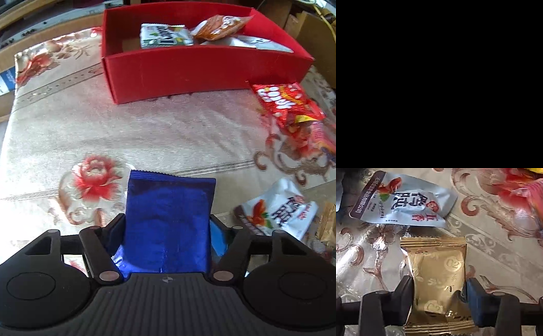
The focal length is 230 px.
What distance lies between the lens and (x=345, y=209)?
0.213 metres

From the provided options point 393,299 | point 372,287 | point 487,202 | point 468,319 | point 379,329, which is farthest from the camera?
point 487,202

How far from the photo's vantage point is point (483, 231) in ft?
0.679

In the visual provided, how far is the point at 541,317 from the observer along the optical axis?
3.19 inches

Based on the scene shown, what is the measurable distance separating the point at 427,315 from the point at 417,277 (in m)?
0.025

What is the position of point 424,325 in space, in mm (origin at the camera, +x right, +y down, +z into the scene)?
(-9, 46, 137)

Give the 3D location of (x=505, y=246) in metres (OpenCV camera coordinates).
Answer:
(0.060, -0.004, 0.203)

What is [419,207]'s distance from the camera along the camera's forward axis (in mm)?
195

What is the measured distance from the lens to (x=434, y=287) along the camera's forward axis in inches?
5.66

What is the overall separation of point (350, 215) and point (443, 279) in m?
0.110

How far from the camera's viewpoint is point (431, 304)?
0.139m

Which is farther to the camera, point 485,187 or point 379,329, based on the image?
point 485,187

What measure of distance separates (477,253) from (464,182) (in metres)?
0.074

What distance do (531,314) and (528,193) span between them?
14.3 cm

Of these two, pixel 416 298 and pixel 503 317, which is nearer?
pixel 503 317

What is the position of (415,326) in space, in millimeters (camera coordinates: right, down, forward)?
(-15, 46, 136)

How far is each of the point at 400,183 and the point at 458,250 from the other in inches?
4.01

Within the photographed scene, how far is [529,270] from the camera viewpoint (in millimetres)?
196

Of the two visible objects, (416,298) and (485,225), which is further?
(485,225)

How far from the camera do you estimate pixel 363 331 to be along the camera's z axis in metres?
0.067

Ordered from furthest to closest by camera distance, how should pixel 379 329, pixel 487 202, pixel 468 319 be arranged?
1. pixel 487 202
2. pixel 468 319
3. pixel 379 329

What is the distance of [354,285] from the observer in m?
0.193

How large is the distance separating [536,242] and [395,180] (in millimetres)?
149
